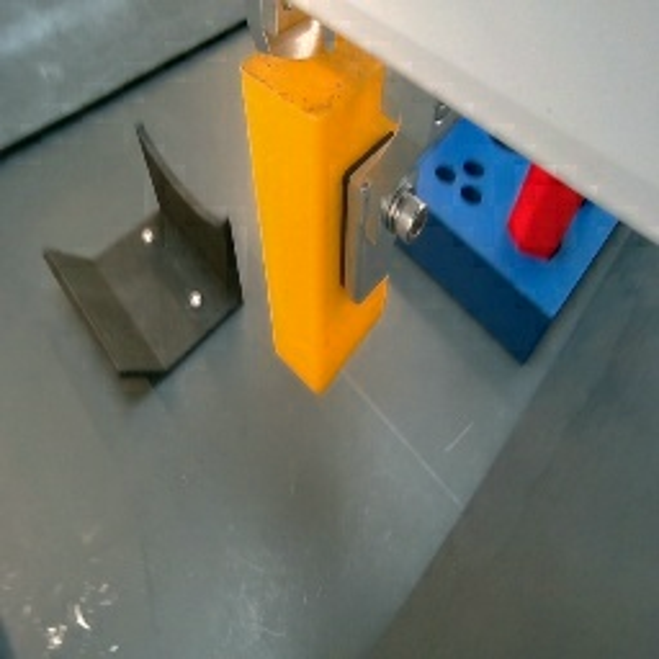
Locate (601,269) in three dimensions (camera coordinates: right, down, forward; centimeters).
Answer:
(25.5, -4.1, 36.3)

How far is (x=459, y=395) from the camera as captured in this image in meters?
0.310

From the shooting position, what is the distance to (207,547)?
0.259 metres

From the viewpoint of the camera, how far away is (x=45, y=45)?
17.02 inches

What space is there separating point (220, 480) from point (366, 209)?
0.206m

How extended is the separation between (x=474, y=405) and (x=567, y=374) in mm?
69

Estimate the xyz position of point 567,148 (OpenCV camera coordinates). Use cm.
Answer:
(3.9, -2.2, 6.3)

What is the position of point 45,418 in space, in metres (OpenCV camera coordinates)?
(-0.205, 0.050, 0.295)

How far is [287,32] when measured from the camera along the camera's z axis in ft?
0.377

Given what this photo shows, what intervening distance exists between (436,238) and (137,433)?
0.853 ft

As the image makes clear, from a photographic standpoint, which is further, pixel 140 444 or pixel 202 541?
pixel 140 444

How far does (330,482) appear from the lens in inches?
10.97

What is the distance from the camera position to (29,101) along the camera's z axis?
424 millimetres

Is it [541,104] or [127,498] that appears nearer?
[541,104]

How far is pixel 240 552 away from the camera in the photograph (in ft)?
0.847

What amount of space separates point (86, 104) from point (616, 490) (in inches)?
21.63

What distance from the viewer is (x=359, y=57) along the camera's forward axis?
0.116 metres

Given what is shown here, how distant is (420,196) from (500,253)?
0.072 m

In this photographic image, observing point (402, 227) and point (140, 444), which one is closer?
point (402, 227)

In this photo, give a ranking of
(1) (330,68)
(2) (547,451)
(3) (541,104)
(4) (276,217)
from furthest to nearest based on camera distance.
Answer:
(2) (547,451), (4) (276,217), (1) (330,68), (3) (541,104)

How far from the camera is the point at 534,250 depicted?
304 mm

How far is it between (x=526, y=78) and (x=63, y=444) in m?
0.326

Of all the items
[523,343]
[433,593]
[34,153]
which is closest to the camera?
[433,593]
